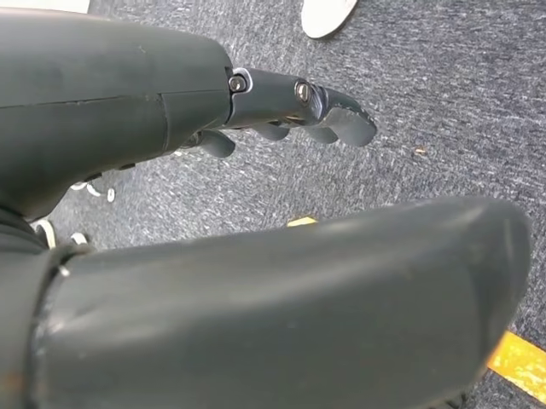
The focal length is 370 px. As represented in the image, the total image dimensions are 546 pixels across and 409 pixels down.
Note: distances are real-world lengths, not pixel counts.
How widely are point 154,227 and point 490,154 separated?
843mm

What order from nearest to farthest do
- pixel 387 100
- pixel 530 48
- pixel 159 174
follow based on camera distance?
pixel 530 48 < pixel 387 100 < pixel 159 174

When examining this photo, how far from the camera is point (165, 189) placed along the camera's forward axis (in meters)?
1.012

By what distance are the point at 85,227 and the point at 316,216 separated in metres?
1.032

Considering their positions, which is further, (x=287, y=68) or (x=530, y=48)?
(x=287, y=68)

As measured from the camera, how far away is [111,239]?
1.212m

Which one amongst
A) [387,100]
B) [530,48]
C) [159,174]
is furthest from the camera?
[159,174]

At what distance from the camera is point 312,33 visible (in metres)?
0.679

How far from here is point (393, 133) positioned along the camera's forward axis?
0.587 metres

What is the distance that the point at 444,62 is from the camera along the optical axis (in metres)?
0.540

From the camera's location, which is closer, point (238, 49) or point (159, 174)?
point (238, 49)

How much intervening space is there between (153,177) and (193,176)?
188 mm

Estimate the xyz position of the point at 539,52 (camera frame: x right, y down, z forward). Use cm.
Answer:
(33.2, -19.0, 46.8)

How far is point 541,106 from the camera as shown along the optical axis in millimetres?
465

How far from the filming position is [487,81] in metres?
0.503

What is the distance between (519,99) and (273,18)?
491 mm

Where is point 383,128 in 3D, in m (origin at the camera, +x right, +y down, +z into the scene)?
(0.177, -0.123, 0.598)

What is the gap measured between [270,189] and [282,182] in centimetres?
3.4

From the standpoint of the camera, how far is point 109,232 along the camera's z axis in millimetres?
1228

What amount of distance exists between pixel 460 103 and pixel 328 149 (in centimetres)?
22.1

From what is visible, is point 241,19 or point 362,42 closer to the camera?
point 362,42

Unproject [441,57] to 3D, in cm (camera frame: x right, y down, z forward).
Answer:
(24.6, -21.5, 54.3)

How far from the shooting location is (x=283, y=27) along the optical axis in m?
0.740
